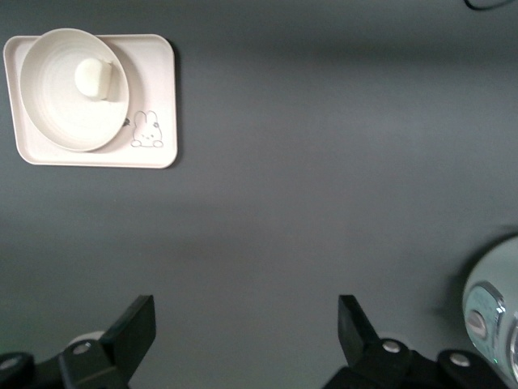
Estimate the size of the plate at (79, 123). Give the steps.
True size: about 18.8 cm
Edge pixels: (23, 64), (126, 115)
Size in pixels = sqrt((126 - 23)^2 + (115 - 64)^2) = 115 px
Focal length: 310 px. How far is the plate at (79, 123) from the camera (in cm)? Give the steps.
Depth = focal length * true size / size in pixels = 310 * 18.8 / 115 = 50.7 cm
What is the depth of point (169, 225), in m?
0.584
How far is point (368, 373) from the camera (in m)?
0.086
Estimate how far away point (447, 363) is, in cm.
9.4
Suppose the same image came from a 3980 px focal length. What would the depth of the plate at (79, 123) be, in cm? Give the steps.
Depth = focal length * true size / size in pixels = 3980 * 18.8 / 115 = 650.6 cm
